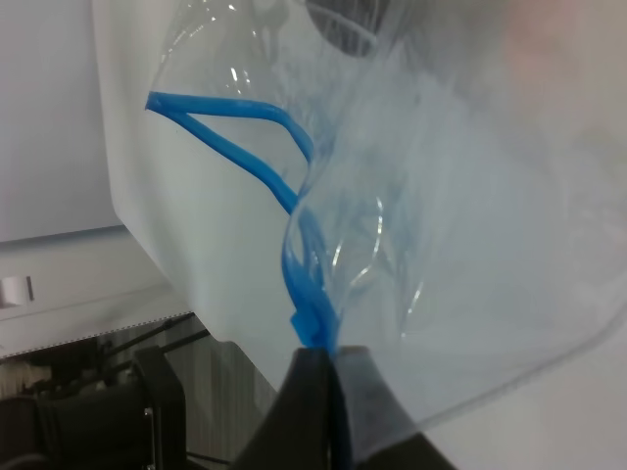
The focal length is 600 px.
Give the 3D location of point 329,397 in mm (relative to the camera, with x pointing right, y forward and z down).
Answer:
(2, 98, 26)

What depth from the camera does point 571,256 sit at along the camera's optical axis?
0.222m

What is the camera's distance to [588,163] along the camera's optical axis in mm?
207

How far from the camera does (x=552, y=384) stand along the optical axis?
23.4cm

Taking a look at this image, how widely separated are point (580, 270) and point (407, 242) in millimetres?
91

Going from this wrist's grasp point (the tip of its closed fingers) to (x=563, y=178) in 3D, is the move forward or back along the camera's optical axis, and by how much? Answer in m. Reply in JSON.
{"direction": "forward", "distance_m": 0.099}

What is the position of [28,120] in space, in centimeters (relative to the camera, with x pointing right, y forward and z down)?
(-40.6, 85.4, -16.3)

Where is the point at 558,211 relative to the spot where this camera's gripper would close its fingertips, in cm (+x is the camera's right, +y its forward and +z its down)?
(8.8, 10.3, -3.9)

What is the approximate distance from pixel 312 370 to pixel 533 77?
163 millimetres

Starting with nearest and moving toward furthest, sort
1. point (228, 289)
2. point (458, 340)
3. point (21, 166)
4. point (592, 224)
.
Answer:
1. point (592, 224)
2. point (458, 340)
3. point (228, 289)
4. point (21, 166)

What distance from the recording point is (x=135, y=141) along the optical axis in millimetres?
696

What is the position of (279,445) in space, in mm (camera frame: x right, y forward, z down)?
(-5, 83, 29)

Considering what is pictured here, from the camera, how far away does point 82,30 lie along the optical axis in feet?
2.688

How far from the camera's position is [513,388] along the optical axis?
0.830ft

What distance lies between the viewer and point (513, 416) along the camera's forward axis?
254mm

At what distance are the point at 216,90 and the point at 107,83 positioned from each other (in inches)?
14.29

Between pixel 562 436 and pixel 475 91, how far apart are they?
5.55 inches

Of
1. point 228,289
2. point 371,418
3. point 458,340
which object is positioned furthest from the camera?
point 228,289

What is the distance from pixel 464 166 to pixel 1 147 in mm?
792

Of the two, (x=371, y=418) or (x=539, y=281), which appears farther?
(x=539, y=281)

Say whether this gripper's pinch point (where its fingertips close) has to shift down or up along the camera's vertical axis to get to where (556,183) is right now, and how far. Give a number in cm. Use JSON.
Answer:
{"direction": "up", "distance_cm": 4.9}

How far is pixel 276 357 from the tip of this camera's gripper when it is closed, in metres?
0.340

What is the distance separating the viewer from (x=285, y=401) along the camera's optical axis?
9.4 cm

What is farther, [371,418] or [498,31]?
[498,31]

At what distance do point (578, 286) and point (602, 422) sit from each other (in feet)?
0.161

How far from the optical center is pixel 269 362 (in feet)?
1.540

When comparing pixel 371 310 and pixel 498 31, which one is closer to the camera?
pixel 498 31
